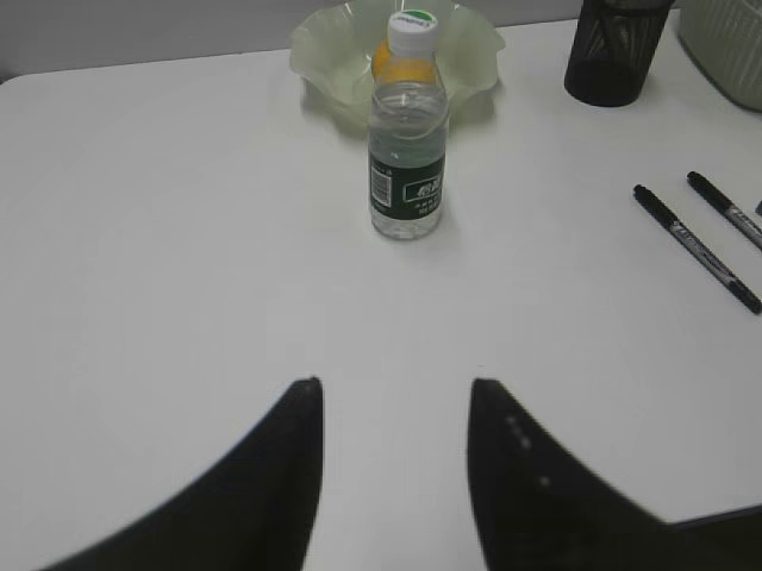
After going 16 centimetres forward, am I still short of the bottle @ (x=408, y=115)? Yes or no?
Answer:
Yes
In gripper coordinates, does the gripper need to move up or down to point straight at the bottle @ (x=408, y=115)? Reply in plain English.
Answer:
For pointing at the bottle @ (x=408, y=115), the required vertical shift in the end effector's frame is up.
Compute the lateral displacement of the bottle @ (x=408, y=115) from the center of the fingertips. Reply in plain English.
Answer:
The off-center distance of the bottle @ (x=408, y=115) from the gripper centerline is 14 millimetres right.
